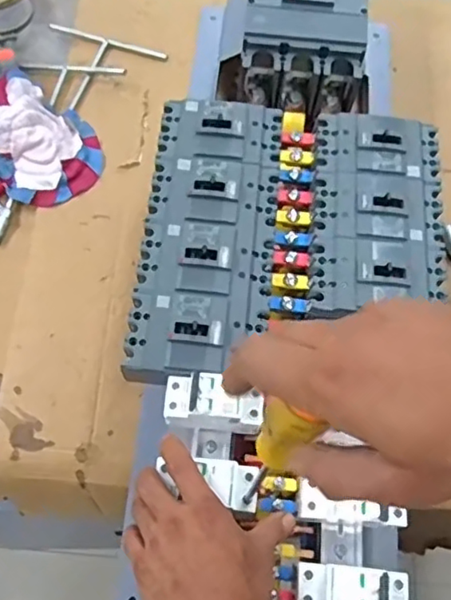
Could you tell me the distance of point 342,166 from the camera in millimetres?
611

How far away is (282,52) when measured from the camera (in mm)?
684

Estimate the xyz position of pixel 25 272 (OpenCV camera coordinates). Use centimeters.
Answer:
(-24.5, -3.4, 72.5)

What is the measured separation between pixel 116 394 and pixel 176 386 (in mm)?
176

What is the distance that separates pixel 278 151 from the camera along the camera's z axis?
0.622m

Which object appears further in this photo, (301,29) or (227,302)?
(301,29)

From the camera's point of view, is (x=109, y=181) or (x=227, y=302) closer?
(x=227, y=302)

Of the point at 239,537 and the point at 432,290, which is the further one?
the point at 432,290

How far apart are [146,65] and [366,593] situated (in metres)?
0.724

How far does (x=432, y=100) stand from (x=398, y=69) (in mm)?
74

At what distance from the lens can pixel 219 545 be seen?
0.410 m

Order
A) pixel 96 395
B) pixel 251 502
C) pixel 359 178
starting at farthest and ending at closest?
1. pixel 96 395
2. pixel 359 178
3. pixel 251 502

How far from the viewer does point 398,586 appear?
0.466 metres

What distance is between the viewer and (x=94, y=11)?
2.961 ft

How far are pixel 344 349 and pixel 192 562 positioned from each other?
0.242m

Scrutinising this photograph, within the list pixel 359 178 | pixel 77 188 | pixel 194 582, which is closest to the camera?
pixel 194 582

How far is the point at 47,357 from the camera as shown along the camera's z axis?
68.3 centimetres

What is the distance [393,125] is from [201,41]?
0.383m

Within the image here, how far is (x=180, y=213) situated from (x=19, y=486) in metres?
0.350

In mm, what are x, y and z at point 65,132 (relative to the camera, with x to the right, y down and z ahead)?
(-211, -219, 782)

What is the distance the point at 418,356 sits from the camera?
0.236m

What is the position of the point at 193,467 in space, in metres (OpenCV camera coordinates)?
(-0.025, 0.130, 0.457)

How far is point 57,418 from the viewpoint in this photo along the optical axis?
654 mm
